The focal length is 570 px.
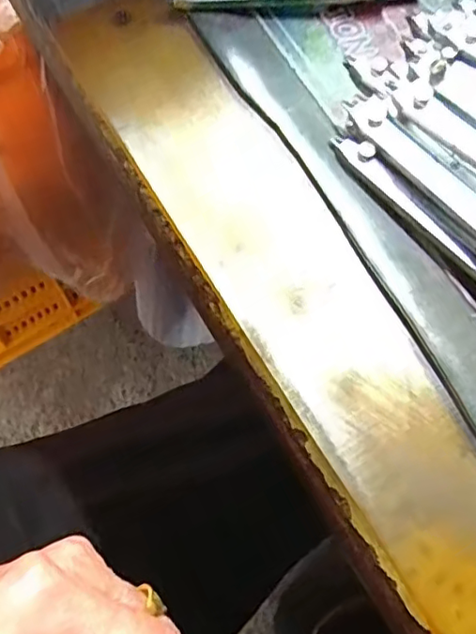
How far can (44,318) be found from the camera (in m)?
0.830

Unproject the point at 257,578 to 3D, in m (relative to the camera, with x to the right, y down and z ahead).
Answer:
(0.012, 0.153, 0.336)

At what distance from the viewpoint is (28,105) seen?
0.446m

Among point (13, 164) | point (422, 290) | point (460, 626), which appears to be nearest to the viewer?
point (460, 626)

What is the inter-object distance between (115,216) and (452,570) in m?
0.448

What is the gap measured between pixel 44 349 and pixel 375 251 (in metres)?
0.735

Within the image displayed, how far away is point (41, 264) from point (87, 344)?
26.1 cm

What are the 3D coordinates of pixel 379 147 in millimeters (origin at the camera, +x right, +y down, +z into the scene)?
(55, -65, 220)

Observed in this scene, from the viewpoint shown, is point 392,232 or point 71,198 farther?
point 71,198

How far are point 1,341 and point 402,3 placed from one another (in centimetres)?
70.1

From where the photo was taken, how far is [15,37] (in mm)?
387

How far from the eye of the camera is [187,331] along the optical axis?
807 millimetres

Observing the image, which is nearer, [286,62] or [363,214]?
[363,214]

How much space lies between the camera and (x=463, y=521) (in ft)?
0.591

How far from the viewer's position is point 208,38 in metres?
0.245

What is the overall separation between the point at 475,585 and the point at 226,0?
9.59 inches

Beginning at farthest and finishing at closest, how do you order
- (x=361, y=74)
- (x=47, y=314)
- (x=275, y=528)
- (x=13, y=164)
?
(x=47, y=314)
(x=13, y=164)
(x=275, y=528)
(x=361, y=74)

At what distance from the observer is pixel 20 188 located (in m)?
0.553

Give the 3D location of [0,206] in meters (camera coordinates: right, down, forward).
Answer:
(-0.218, -0.101, 0.526)

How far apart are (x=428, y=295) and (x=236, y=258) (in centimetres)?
7.0

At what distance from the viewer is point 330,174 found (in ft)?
0.726

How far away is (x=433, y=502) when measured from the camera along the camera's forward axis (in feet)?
0.599

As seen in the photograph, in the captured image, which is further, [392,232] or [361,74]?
[361,74]
